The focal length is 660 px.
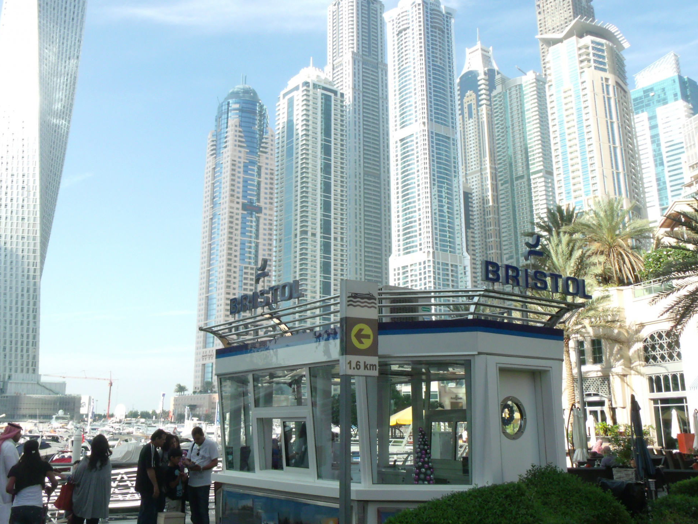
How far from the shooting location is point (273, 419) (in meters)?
12.9

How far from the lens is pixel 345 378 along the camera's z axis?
7891 millimetres

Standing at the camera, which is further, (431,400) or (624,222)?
(624,222)

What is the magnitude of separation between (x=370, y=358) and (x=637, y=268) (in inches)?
1404

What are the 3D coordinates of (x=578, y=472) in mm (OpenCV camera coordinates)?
(5043, 4614, 14398)

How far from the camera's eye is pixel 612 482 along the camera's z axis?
10630 millimetres

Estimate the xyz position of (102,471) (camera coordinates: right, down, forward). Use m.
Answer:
(-3.63, 3.09, 9.73)

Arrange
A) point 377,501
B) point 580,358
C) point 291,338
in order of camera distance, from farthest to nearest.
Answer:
point 580,358, point 291,338, point 377,501

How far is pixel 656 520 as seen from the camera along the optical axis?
9.32 metres

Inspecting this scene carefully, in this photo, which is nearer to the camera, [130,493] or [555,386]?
[555,386]

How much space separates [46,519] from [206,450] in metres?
3.82

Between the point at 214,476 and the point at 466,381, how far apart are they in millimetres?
5933

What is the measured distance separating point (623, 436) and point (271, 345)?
22077 mm

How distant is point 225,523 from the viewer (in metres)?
13.0

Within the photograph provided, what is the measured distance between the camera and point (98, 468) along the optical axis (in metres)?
9.70

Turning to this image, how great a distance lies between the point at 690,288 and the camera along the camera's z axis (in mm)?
30107

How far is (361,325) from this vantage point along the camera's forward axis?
827cm

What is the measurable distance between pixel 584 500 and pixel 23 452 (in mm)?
7317

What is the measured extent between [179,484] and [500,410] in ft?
18.2

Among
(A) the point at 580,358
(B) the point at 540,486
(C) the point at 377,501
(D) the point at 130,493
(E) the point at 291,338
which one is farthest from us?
(A) the point at 580,358

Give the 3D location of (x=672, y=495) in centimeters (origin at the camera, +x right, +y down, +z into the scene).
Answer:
(497, 359, 1009)

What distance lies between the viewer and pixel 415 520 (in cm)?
717
